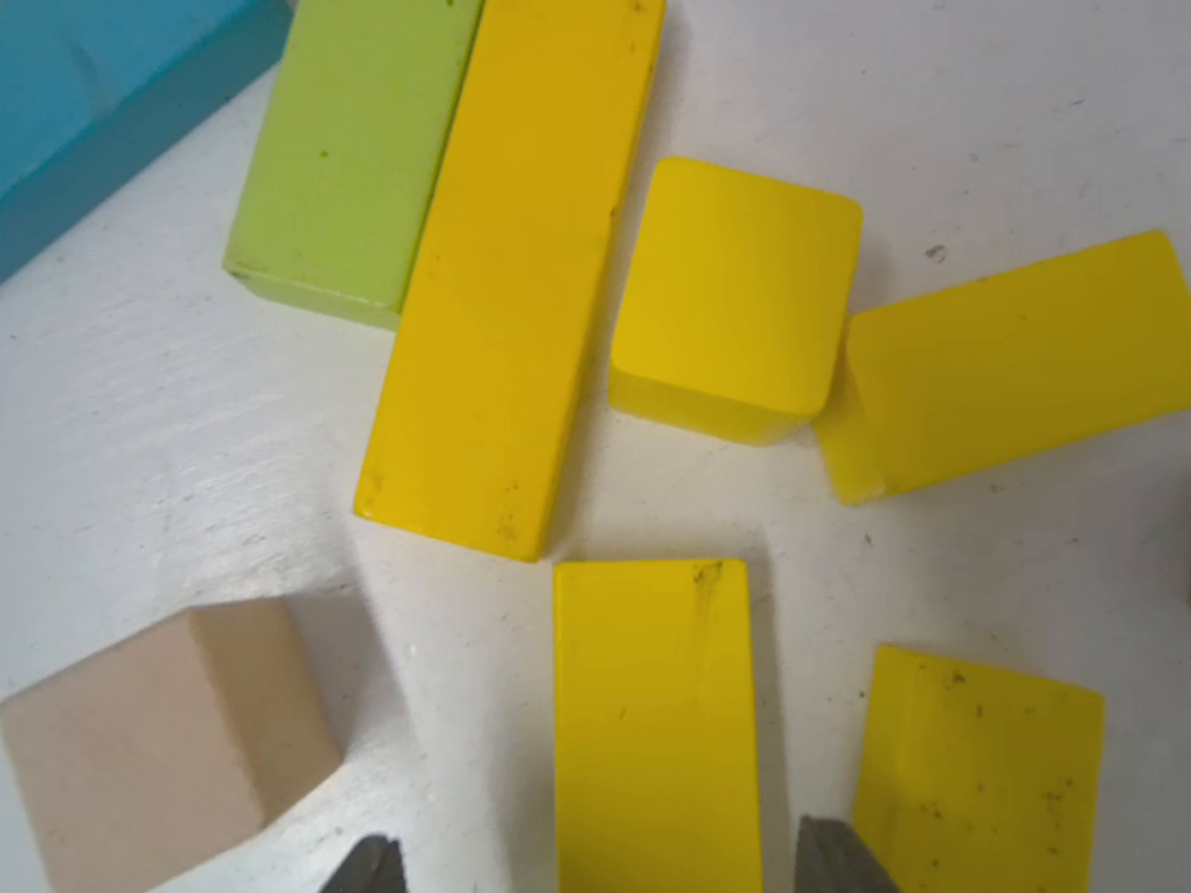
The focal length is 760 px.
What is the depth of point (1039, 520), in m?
0.130
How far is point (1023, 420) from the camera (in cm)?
11.2
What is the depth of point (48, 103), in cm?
12.4
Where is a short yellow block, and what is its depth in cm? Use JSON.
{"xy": [462, 471], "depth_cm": 11.7}
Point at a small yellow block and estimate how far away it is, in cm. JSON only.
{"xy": [659, 788], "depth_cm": 11.2}
